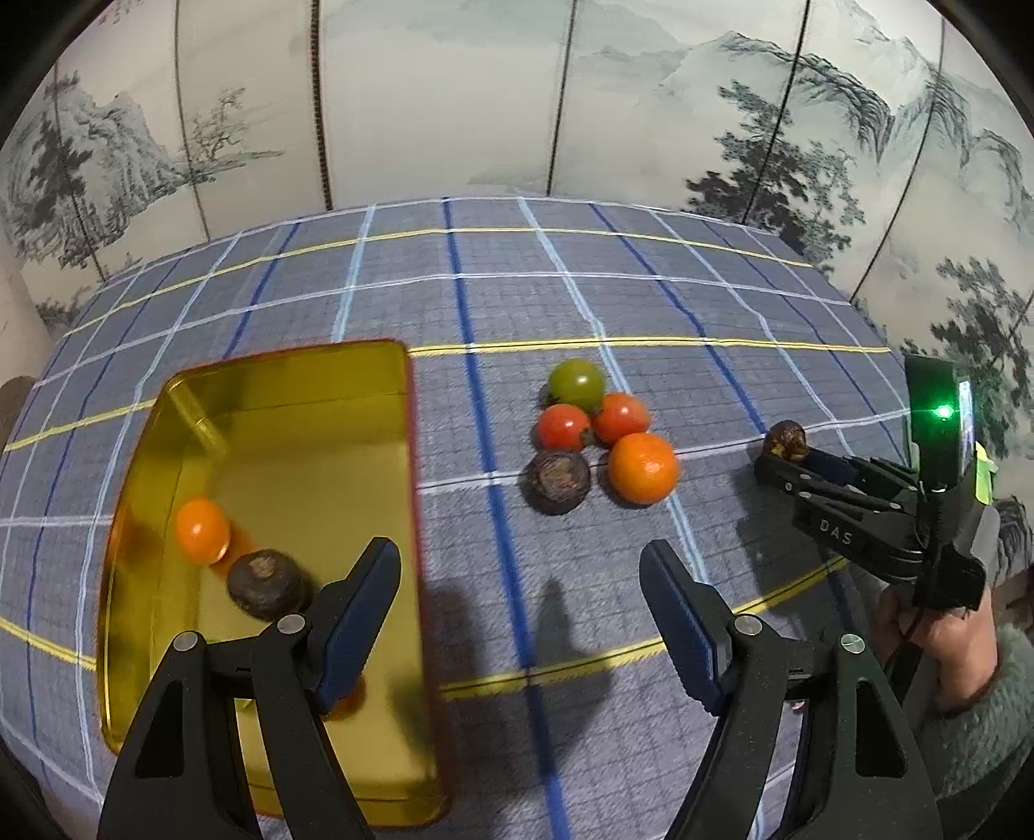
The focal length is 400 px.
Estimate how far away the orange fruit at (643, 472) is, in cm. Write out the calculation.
True size ≈ 3.9 cm
Edges: (643, 432), (643, 504)
Size in the image = 504 − 432 = 72 px
Depth = focal length × true size ÷ size in the image = 400 × 3.9 ÷ 72 = 21.7 cm
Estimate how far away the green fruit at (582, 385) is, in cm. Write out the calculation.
True size ≈ 3.4 cm
Edges: (550, 374), (603, 392)
Size in the image = √((603 − 550)² + (392 − 374)²) = 56 px
Depth = focal length × true size ÷ size in the image = 400 × 3.4 ÷ 56 = 24.3 cm
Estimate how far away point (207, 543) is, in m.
0.153
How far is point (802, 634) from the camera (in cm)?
17.1
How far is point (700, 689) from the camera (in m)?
0.066
